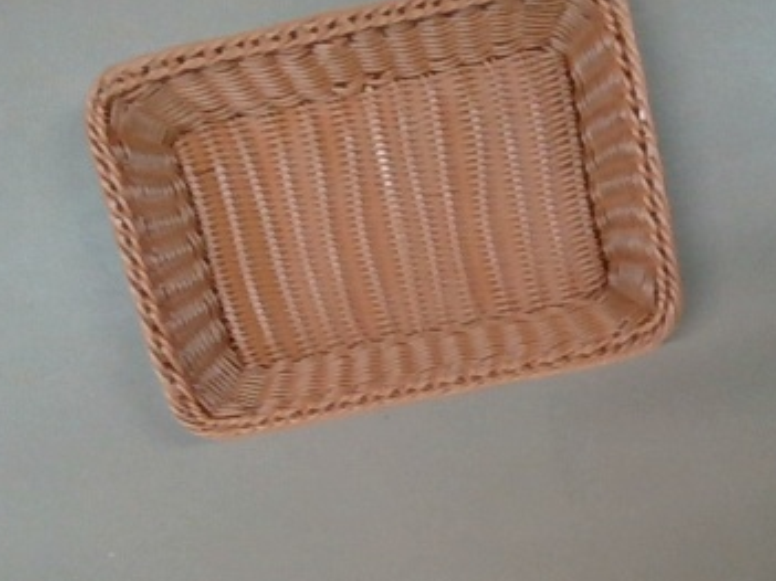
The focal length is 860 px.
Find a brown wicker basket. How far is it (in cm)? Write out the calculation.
Location: (388, 202)
Edges: (125, 262), (654, 146)
Span in pixels = √((654 − 125)² + (262 − 146)²) = 542 px
Real span ≈ 34.3 cm
Depth = focal length × real span ÷ span in pixels = 860 × 34.3 ÷ 542 = 54.4 cm
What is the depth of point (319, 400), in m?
0.57
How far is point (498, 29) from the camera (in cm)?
54.8
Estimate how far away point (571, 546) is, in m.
0.65
